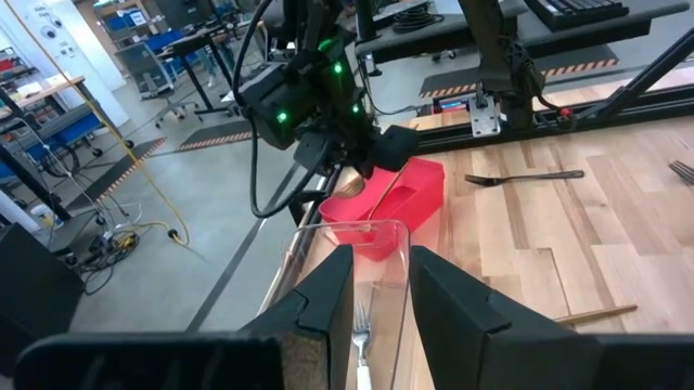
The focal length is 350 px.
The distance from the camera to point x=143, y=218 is two hundred seventy-nine centimetres.
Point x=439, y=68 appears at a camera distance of three hundred forty-one centimetres.
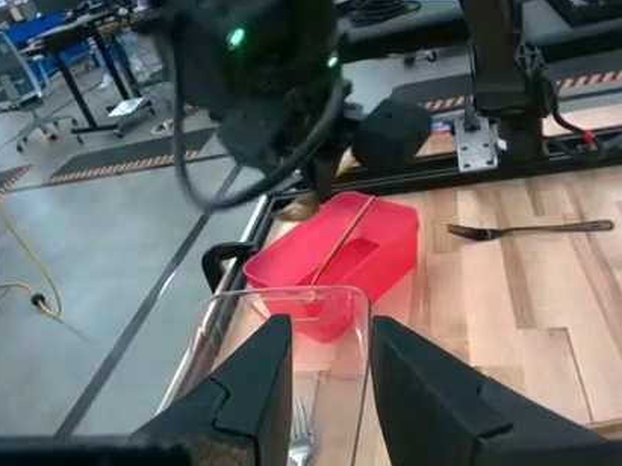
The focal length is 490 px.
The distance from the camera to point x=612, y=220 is fifty-six centimetres.
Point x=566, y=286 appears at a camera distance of fifty centimetres.
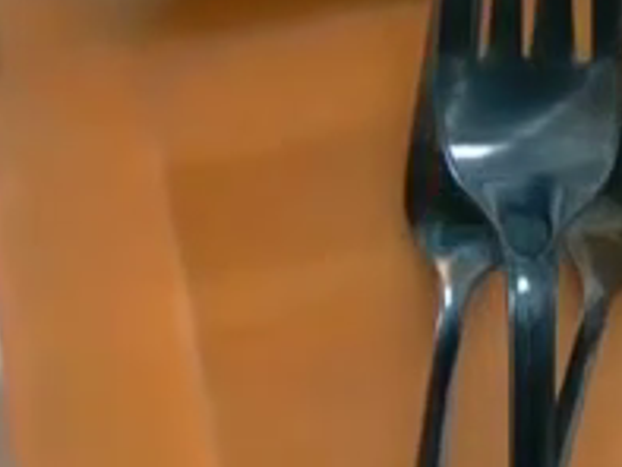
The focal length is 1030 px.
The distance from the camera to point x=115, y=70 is nineteen centimetres.
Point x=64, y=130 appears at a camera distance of seventeen centimetres.
